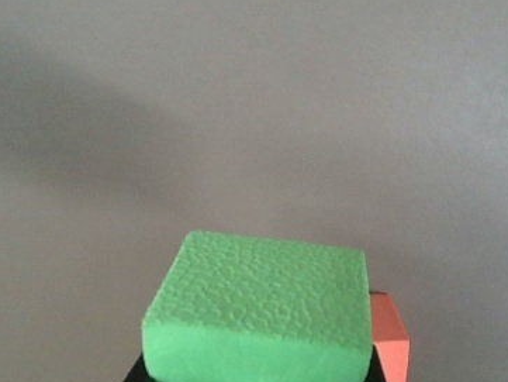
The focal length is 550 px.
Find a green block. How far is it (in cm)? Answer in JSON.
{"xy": [258, 337], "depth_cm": 13.4}
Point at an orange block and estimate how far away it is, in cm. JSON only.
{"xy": [390, 333], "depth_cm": 32.9}
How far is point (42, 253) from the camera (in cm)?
35.7
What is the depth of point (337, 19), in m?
0.326
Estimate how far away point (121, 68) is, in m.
0.327
